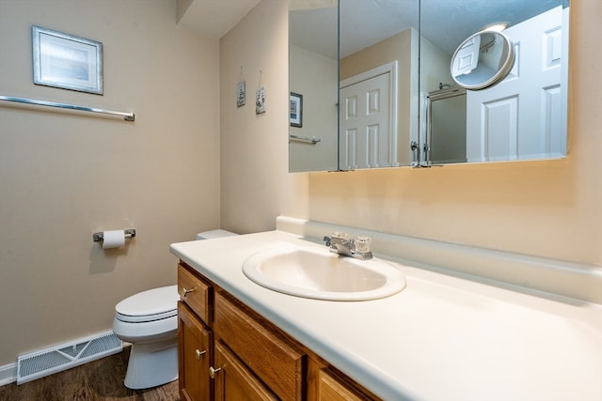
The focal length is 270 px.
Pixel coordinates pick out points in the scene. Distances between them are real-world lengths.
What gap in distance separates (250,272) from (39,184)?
1.50m

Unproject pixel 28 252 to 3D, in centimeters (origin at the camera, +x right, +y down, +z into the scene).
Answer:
(-147, 28, 147)

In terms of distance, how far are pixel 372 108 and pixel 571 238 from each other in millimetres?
683

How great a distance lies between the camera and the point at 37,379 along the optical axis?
1396mm

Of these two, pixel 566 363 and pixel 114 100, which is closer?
pixel 566 363

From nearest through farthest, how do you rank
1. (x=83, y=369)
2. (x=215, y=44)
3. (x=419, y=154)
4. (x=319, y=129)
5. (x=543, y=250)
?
(x=543, y=250) < (x=419, y=154) < (x=319, y=129) < (x=83, y=369) < (x=215, y=44)

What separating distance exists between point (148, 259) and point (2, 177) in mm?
842

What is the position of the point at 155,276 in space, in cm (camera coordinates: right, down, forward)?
(-100, 52, 187)

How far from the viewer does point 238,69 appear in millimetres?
1845

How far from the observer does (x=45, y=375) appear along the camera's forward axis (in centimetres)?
141

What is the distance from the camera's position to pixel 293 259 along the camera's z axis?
3.31 ft

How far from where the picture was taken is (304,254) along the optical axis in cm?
101

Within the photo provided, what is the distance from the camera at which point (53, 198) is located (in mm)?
1518

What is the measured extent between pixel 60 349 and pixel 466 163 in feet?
7.25

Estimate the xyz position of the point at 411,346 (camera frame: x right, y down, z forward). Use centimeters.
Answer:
(17, 22, 42)

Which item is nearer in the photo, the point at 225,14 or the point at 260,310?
the point at 260,310

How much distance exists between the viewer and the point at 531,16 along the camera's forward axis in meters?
0.65

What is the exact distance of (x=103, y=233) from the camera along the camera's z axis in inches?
64.3

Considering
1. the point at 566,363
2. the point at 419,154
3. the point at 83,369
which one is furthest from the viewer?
the point at 83,369

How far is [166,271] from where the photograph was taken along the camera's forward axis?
6.29 feet

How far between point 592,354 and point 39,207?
2159 millimetres

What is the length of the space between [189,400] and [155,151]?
1.45m

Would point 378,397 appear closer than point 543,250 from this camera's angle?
Yes
